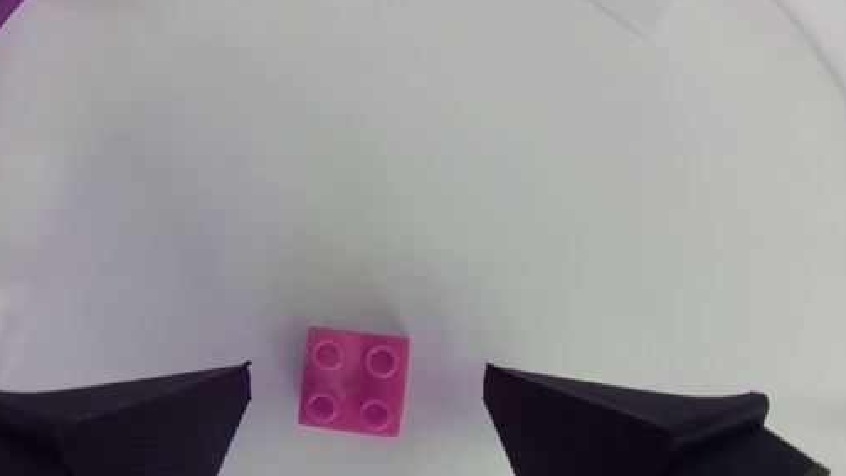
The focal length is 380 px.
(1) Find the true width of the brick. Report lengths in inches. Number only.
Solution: 1.3
